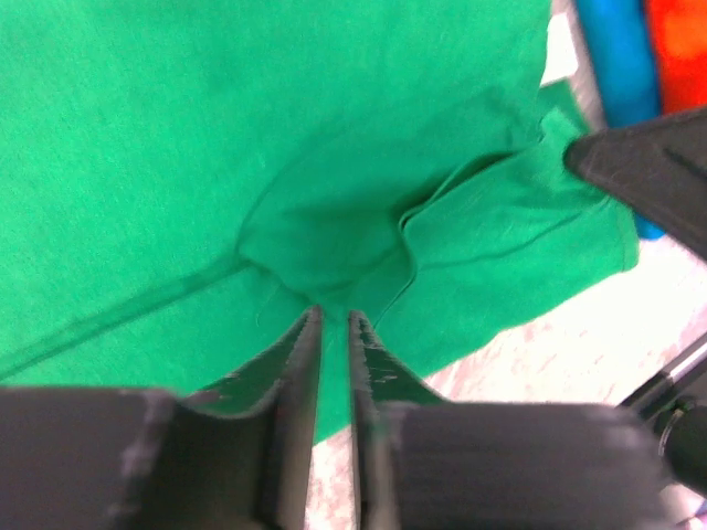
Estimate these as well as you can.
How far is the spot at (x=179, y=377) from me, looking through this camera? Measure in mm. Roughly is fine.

~202 mm

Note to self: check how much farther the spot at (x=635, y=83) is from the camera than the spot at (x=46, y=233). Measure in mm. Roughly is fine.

~79 mm

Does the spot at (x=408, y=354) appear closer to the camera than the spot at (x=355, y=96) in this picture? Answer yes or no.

no

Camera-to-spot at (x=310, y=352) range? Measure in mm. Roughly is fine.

~111 mm

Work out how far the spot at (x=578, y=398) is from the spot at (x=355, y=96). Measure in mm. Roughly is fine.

~258 mm

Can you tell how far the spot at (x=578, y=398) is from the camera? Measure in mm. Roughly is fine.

~307 mm

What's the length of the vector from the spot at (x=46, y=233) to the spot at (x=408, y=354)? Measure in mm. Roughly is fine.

~182 mm

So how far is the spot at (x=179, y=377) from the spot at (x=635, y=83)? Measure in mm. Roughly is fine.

~300 mm

